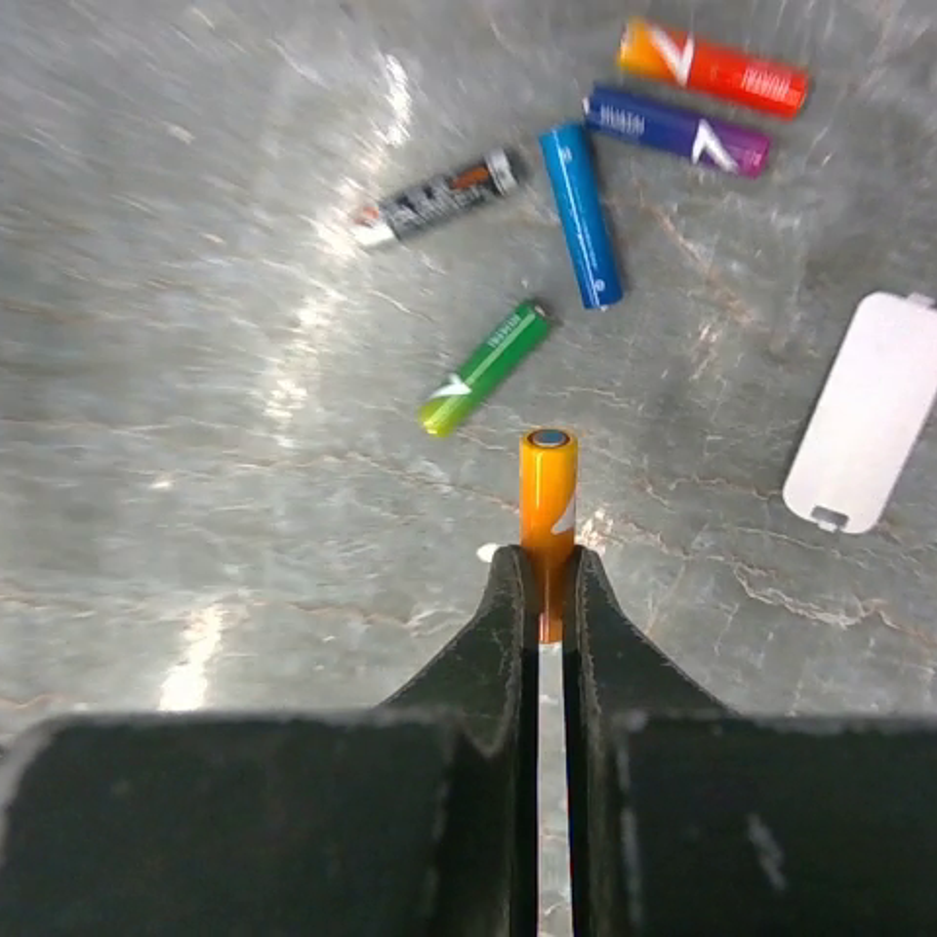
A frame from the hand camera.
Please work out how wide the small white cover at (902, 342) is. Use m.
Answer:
The small white cover at (902, 342) is approximately 0.027 meters in width.
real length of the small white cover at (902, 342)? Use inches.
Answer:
Physically, the small white cover at (902, 342) is about 2.5 inches in length.
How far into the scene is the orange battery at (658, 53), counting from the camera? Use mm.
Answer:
The orange battery at (658, 53) is at a depth of 168 millimeters.
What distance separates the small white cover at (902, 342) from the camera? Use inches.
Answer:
The distance between the lens and the small white cover at (902, 342) is 7.5 inches.
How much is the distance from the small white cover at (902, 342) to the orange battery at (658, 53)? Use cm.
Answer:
The distance of the small white cover at (902, 342) from the orange battery at (658, 53) is about 9.1 centimeters.
